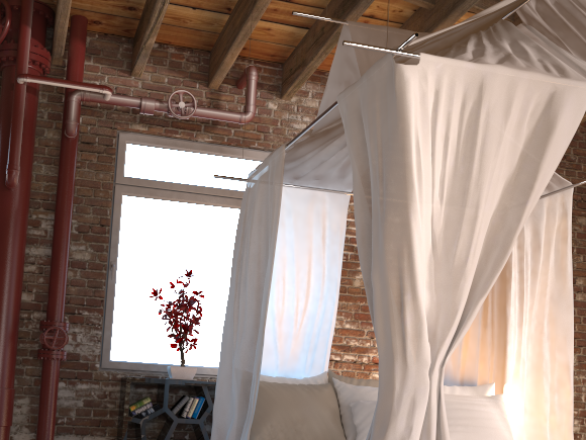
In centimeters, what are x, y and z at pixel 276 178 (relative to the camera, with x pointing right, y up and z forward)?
(-9, 22, 487)

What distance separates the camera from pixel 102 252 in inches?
257

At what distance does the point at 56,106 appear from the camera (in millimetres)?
6603

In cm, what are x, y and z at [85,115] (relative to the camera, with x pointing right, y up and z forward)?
(-153, 76, 666)

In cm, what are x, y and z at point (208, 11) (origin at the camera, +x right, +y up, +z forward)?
(-60, 144, 641)

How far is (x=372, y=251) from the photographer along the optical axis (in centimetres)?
354

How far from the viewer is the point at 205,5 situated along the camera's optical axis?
249 inches

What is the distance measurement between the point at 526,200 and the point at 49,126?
409 cm

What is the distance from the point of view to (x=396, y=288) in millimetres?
3373

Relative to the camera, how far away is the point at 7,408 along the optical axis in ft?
19.2

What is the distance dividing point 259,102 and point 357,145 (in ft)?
10.9

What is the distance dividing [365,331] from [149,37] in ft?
9.01

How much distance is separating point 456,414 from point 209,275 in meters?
2.29

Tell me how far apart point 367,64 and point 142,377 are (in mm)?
2928

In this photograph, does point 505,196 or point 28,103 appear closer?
point 505,196

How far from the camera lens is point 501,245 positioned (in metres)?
3.52

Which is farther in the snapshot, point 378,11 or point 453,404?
point 378,11

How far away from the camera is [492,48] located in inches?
163

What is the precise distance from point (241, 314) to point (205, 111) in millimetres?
1930

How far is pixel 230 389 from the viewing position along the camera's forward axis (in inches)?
206

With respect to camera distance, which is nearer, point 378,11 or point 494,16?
point 494,16

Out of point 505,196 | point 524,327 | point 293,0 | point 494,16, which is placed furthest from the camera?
point 293,0

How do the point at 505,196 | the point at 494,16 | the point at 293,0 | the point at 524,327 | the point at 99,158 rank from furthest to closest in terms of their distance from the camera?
the point at 99,158, the point at 293,0, the point at 524,327, the point at 494,16, the point at 505,196
